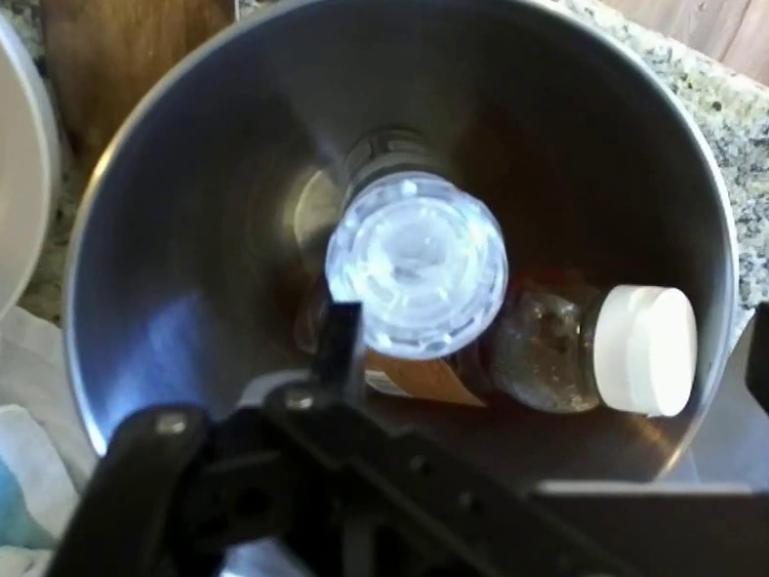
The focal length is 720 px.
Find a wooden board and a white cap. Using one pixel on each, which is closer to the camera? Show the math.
Wooden board: at (131, 21), depth ≈ 27.5 cm
White cap: at (644, 350), depth ≈ 21.2 cm
Comparison: 21.2 < 27.5
Closer to the camera: white cap
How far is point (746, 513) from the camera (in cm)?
9.2
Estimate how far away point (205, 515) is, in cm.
10.8
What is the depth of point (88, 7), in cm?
27.1
